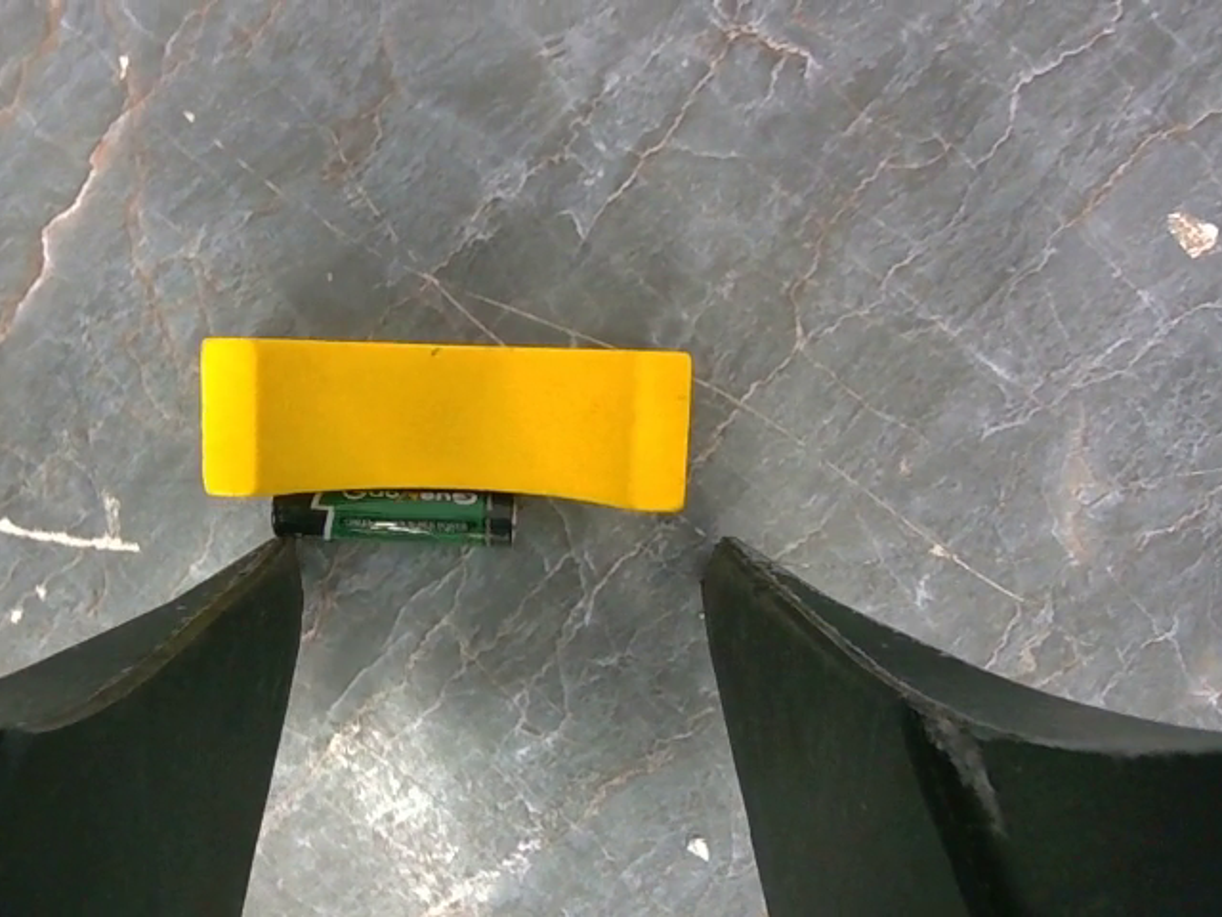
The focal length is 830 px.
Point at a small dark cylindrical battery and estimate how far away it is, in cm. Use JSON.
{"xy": [451, 516], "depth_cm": 14.1}
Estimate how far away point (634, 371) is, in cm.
12.6
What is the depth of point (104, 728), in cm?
7.7
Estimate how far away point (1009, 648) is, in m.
0.154
